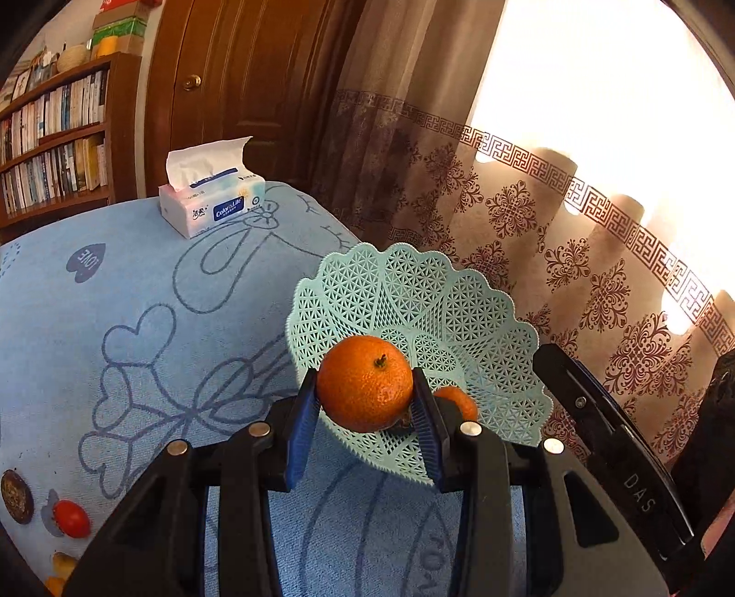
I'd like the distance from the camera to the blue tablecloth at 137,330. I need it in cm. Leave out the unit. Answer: 18.4
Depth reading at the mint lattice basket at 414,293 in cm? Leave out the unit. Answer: 28.3
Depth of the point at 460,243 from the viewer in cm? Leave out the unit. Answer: 62.8
